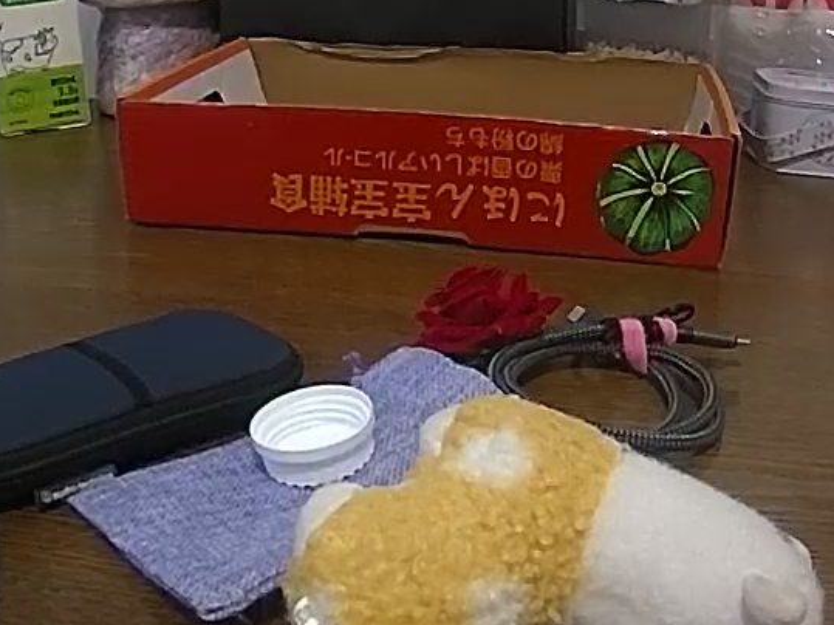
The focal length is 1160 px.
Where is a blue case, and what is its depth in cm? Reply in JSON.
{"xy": [11, 432], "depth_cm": 36.5}
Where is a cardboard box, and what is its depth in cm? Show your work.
Location: (528, 152)
Edges: (120, 118), (733, 167)
Span in pixels = sqrt((733 - 120)^2 + (167 - 118)^2) = 615 px
Actual span: about 32.1 cm
Distance from the camera = focal length * actual span / span in pixels = 1160 * 32.1 / 615 = 60.5 cm
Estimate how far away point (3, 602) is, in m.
0.324
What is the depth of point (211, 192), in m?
0.612
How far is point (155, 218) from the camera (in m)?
0.627
